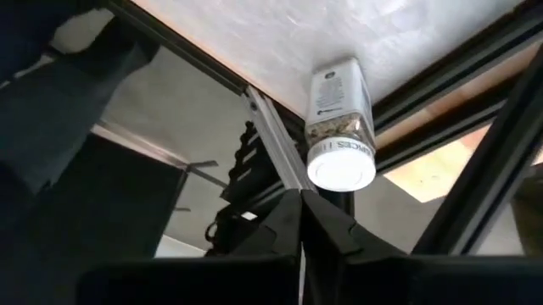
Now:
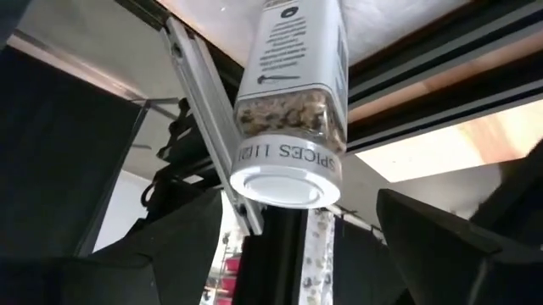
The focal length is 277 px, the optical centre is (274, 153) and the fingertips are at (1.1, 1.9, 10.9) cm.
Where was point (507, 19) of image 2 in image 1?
[478, 56]
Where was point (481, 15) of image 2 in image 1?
[458, 58]
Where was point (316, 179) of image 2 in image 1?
[360, 158]
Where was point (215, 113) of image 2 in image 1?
[282, 144]
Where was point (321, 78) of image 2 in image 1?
[356, 106]
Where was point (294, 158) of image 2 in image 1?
[346, 148]
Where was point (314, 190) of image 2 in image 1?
[359, 170]
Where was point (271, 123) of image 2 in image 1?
[329, 133]
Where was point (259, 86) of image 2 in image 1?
[318, 116]
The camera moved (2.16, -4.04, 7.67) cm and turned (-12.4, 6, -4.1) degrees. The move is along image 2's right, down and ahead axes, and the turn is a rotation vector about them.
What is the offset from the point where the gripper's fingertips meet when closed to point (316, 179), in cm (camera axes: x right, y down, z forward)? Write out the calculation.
Match in image 1: (360, 158)
Lens distortion: small
Without the rotation = (360, 158) rotated by (12.4, -6, 4.1) degrees = (332, 103)
Disparity in y = 103 - 179 = -76 px
Pixels from centre = 103 - 153 = -50 px
Depth = (focal length * move down - pixels from centre * move ahead) / disparity = (277 * (-4.04) - (-50) * 7.67) / (-76) = (-1119.08 - (-383.5)) / (-76) = -735.58 / (-76) = 9.7 cm
Right of the camera = (x - centre x) * depth / focal length = (316 - 274) * 9.7 / 277 = 1.5 cm
Down from the camera = (y - centre y) * depth / focal length = (179 - 153) * 9.7 / 277 = 0.9 cm
Offset = (right, down, depth) - fingertips = (1.5, 0.9, 9.7) - (1.1, 1.9, 10.9) = (0.4, -1.0, -1.2) cm
Would the fingertips close on that exact spot? maybe
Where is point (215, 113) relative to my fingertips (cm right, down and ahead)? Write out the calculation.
Match in image 1: (282, 144)
Lens distortion: small
Without the rotation = (282, 144) rotated by (12.4, -6, 4.1) degrees = (256, 82)
Disparity in x = 256 - 215 = 41 px
Pixels from centre = 256 - 274 = -18 px
Depth = (focal length * move right - pixels from centre * move ahead) / disparity = (277 * 2.16 - (-18) * 7.67) / 41 = (598.32 - (-138.06)) / 41 = 736.38 / 41 = 18.0 cm
Right of the camera = (x - centre x) * depth / focal length = (215 - 274) * 18.0 / 277 = -3.8 cm
Down from the camera = (y - centre y) * depth / focal length = (113 - 153) * 18.0 / 277 = -2.6 cm
Offset = (right, down, depth) - fingertips = (-3.8, -2.6, 18.0) - (1.1, 1.9, 10.9) = (-4.9, -4.5, 7.1) cm
Would the fingertips close on that exact spot? no
